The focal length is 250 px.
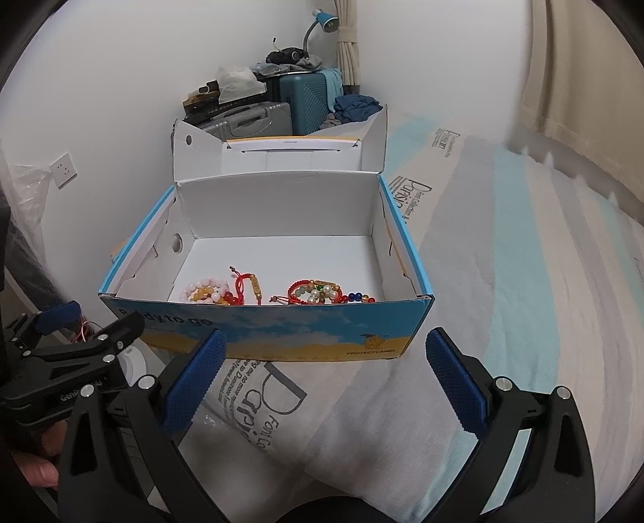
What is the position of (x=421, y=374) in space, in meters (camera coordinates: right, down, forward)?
(0.108, 0.131, 0.256)

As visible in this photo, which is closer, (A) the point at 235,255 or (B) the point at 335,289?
(B) the point at 335,289

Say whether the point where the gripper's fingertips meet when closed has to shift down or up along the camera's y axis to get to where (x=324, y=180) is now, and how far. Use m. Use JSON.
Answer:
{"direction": "up", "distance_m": 0.158}

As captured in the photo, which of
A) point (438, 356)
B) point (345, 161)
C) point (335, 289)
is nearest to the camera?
point (438, 356)

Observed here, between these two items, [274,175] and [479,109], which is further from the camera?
[479,109]

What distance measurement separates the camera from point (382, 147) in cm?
35.8

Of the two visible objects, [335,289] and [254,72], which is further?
[254,72]

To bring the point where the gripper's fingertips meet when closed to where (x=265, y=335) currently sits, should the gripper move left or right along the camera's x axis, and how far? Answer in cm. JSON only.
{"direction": "left", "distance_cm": 6.1}

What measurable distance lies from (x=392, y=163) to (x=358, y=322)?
2.041ft

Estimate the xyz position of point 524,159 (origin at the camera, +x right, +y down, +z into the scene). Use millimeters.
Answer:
(894, -468, 796)

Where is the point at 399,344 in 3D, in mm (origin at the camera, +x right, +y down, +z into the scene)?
(75, 88, 247)

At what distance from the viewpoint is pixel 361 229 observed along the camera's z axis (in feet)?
1.374

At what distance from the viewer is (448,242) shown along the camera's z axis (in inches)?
16.70

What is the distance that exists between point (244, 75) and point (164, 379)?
39.42 inches

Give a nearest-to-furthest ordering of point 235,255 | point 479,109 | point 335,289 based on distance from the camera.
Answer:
point 335,289 < point 235,255 < point 479,109

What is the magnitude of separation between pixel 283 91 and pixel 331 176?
31.70 inches

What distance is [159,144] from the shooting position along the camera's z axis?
0.705 metres

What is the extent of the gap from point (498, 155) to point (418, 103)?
1.608 feet

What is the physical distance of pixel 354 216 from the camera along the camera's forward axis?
1.319 feet

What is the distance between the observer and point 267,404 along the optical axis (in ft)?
0.797

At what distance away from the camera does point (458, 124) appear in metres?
0.969

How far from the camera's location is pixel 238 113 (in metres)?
0.733

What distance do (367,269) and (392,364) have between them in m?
0.151

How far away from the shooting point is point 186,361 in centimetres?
7.5

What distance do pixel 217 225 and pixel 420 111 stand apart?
3.784 ft

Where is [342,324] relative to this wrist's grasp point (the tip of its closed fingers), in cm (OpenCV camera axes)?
(1.1, 1.6, 7.9)

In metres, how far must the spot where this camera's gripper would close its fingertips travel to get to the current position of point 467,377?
0.076
